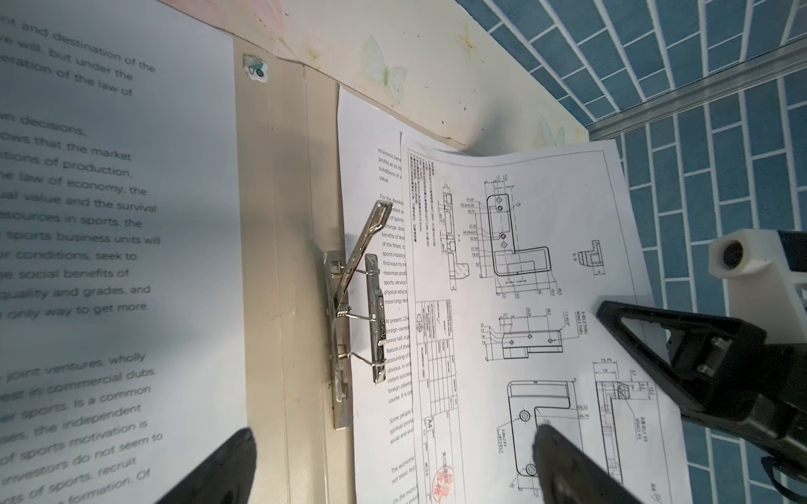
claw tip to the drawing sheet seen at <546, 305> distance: 197 millimeters
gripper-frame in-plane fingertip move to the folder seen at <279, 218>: 61 millimeters left and 44 millimeters up
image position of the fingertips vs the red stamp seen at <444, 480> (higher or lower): Higher
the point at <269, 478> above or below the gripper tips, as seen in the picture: Below
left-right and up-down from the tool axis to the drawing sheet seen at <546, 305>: 133 millimeters right and 42 millimeters down
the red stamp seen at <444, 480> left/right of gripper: Right
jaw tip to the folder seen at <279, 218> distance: 118 millimeters
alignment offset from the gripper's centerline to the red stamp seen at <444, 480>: 43 millimeters right and 152 millimeters down
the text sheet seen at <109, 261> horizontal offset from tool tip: 111 millimeters left
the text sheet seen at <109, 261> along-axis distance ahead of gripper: 42 millimeters
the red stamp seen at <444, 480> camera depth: 226 millimeters
